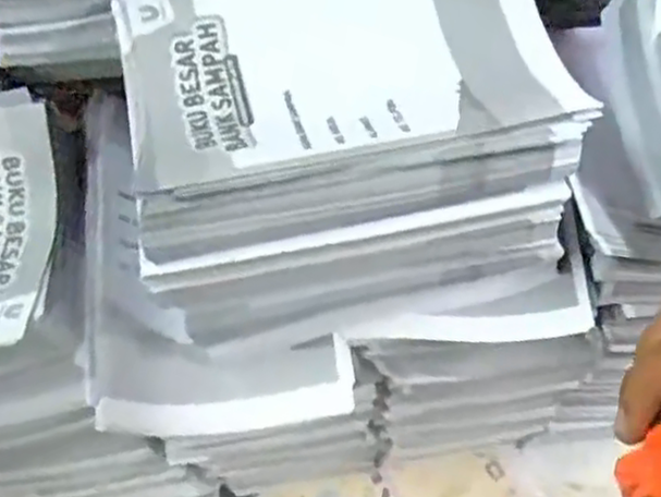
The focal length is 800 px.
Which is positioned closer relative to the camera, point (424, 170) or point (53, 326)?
point (424, 170)

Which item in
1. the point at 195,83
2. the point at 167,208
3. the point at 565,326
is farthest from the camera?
the point at 565,326

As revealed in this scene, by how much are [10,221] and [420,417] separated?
1.675ft

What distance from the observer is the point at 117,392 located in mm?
654

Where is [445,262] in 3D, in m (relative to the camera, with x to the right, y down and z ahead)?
(0.095, 0.011, 0.649)

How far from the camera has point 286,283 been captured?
642 mm

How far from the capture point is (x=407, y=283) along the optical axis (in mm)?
670

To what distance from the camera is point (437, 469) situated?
48.62 inches

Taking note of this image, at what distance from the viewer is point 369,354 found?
74.2 centimetres

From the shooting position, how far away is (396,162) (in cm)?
56.8

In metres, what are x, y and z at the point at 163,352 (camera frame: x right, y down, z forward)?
(-0.143, 0.089, 0.696)

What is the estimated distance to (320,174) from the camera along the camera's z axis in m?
0.561

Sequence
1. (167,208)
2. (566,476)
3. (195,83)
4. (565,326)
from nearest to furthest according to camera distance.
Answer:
(167,208)
(195,83)
(565,326)
(566,476)

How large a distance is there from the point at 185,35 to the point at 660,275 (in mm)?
467

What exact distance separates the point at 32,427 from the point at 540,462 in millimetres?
772

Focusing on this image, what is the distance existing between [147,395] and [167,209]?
18.7 centimetres

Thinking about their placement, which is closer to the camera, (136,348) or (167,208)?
(167,208)

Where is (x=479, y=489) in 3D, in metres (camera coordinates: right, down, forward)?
(0.230, 0.370, 1.221)

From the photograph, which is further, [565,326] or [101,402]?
[565,326]

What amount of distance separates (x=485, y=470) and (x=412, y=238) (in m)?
0.740

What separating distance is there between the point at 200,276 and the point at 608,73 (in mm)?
457

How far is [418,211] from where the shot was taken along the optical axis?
586 millimetres

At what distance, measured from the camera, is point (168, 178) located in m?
0.564
